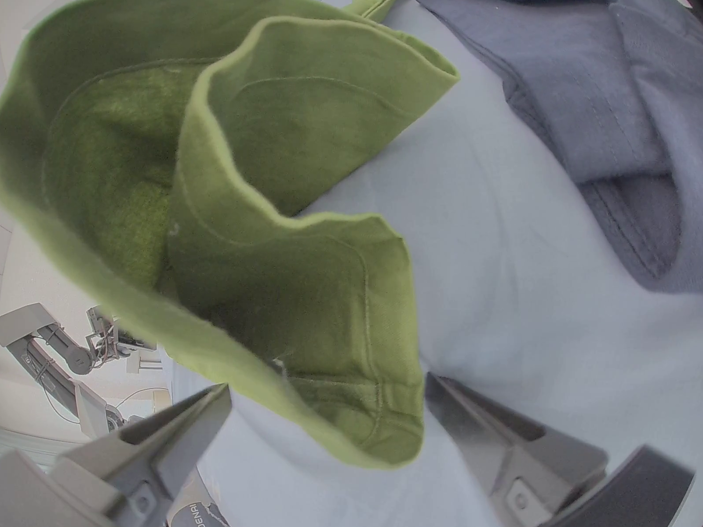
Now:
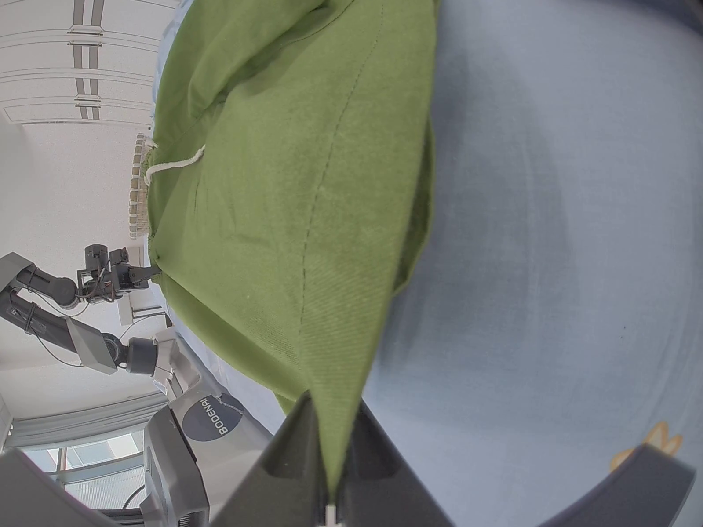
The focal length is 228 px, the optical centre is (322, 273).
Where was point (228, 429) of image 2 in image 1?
out of view
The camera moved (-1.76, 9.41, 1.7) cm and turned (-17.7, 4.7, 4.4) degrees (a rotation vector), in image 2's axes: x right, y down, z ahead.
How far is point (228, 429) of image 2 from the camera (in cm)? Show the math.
In image 1: out of view, so can't triangulate
Depth ≈ 22.0 cm
